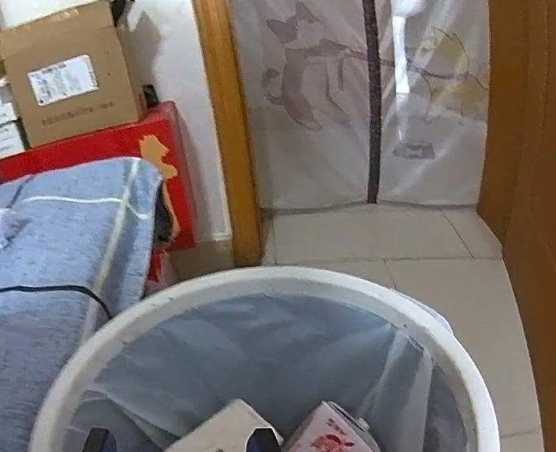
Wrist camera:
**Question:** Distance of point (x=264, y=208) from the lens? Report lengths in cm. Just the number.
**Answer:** 147.7

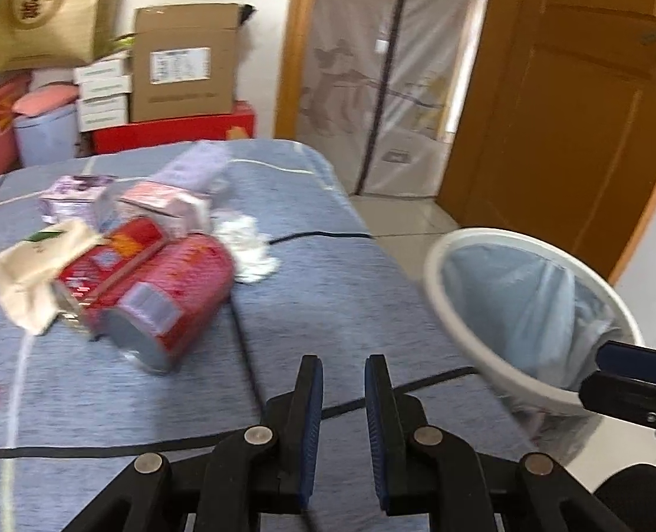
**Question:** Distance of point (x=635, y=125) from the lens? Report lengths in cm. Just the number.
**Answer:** 54.1

